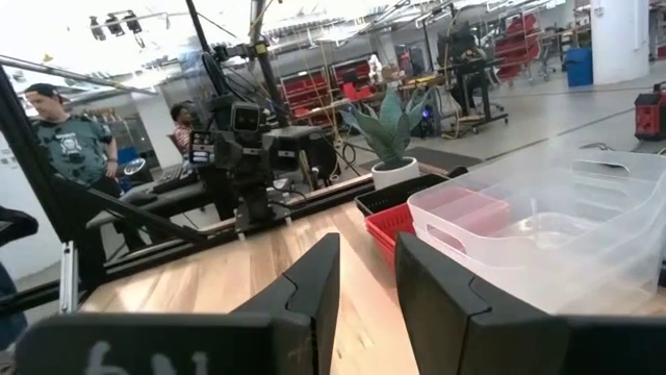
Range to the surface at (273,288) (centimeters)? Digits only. 7
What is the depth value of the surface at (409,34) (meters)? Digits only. 4.47
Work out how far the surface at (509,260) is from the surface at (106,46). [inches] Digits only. 187
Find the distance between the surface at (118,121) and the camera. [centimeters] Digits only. 395
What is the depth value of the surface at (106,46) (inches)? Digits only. 148
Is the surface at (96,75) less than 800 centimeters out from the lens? Yes.
